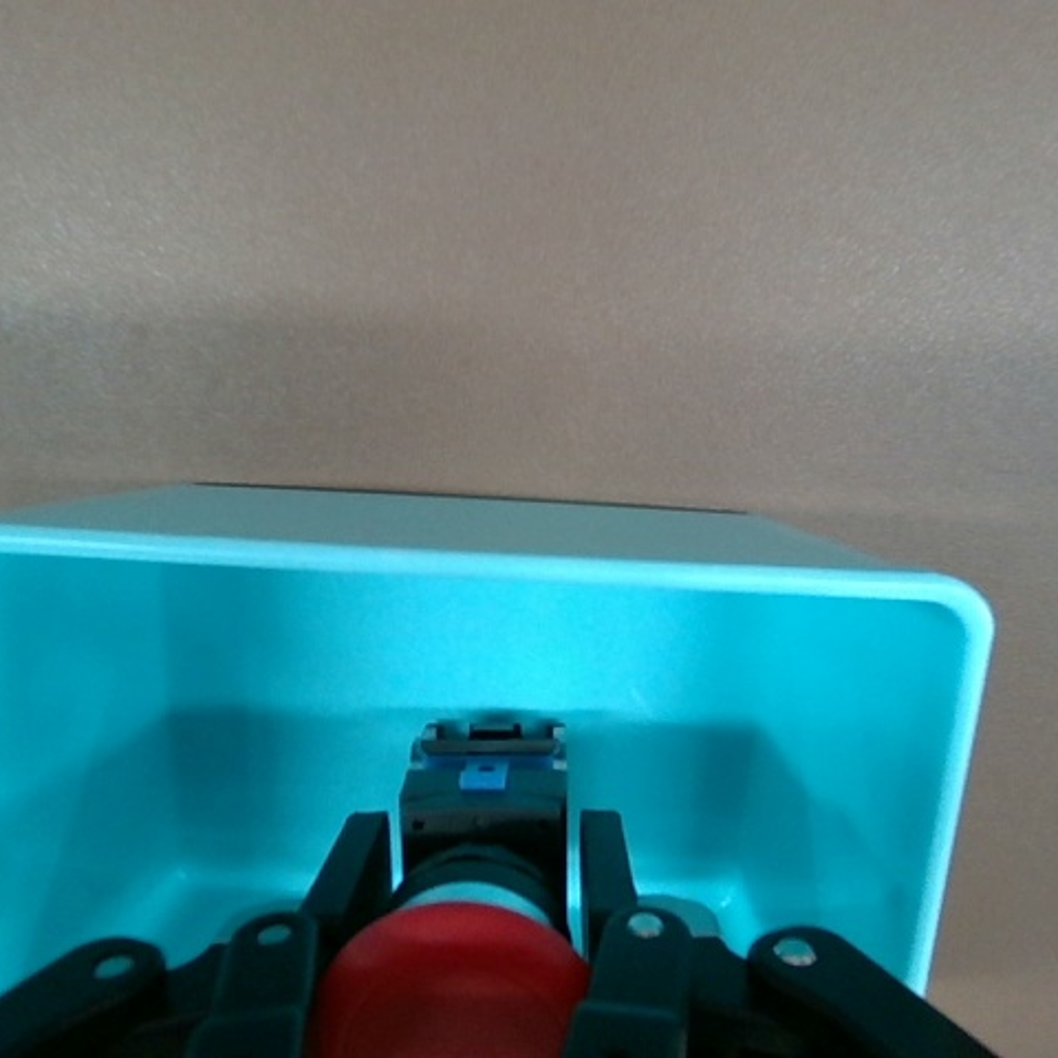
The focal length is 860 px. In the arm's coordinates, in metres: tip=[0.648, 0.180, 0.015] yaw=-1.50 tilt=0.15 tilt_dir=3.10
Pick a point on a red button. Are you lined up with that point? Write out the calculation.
Red button: at (452, 986)
Spot straight below the gripper: (493, 788)
Error right in the image ~ 0.001 m
Error up in the image ~ 0.019 m (as if seen from straight overhead; perspective puts the point's pixel below the landing spot)
Image right, in the arm's axes = (cos(yaw), sin(yaw)) = (cos(-1.50), sin(-1.50)) = (0.071, -0.997)
Image up, in the arm's axes = (-sin(yaw), cos(yaw)) = (0.997, 0.071)
Move = error right * image right + error up * image up = 0.001 * (0.071, -0.997) + 0.019 * (0.997, 0.071) = (0.019, 0.000) m
New position = tip + move = (0.648, 0.180) + (0.019, 0.000) = (0.667, 0.180) m
Distance to move = sqrt(0.019**2 + 0.000**2) = 0.019 m
Lined up (within 0.02 m)? 0.019 < 0.02, so yes
